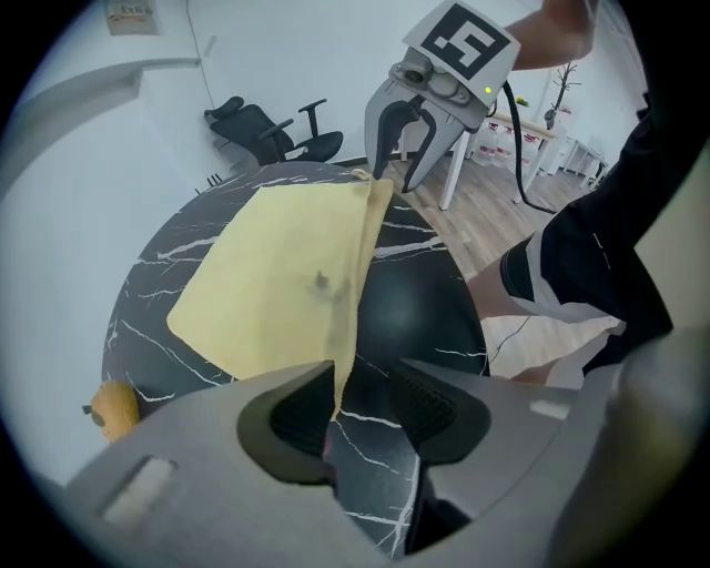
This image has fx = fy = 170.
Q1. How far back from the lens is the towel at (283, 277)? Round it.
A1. Around 7 inches.

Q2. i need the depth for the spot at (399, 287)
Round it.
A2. Around 6 inches.

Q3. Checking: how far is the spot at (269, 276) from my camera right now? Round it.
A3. Around 7 inches.

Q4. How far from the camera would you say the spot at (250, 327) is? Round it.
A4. Around 6 inches.

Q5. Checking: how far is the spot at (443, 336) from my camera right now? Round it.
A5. Around 5 inches.

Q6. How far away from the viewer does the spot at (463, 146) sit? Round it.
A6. Around 29 inches.

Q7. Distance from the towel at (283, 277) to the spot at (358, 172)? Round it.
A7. Around 8 inches.

